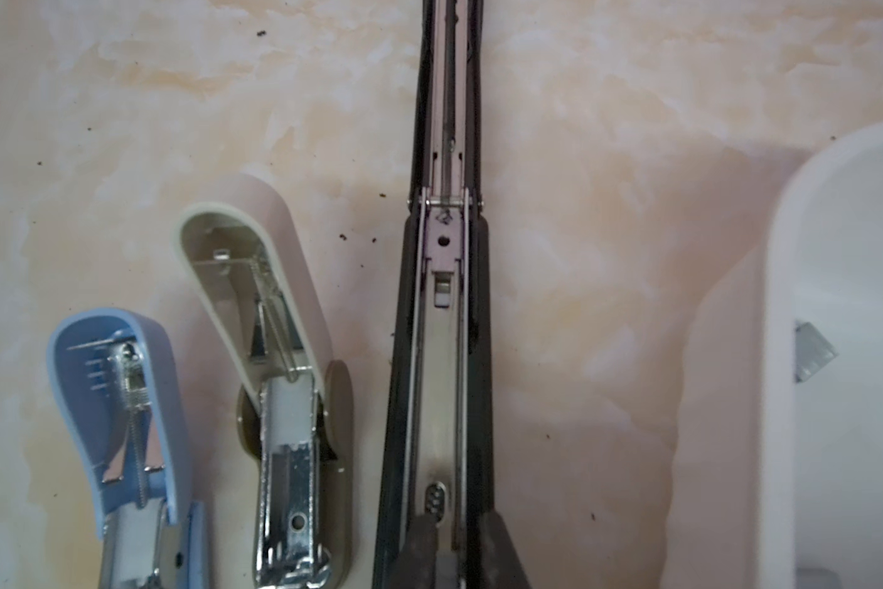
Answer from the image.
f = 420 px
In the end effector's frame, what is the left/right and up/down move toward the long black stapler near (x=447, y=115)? 0.1 cm left and 7.4 cm up
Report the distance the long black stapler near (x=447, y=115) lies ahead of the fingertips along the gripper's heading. 10.0 cm
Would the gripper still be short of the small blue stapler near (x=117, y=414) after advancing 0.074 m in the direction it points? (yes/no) No
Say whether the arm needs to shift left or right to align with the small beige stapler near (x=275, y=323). Left
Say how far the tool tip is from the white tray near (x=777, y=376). 7.4 cm
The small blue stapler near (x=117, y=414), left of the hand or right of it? Left
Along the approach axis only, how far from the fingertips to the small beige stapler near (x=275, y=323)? 3.4 cm
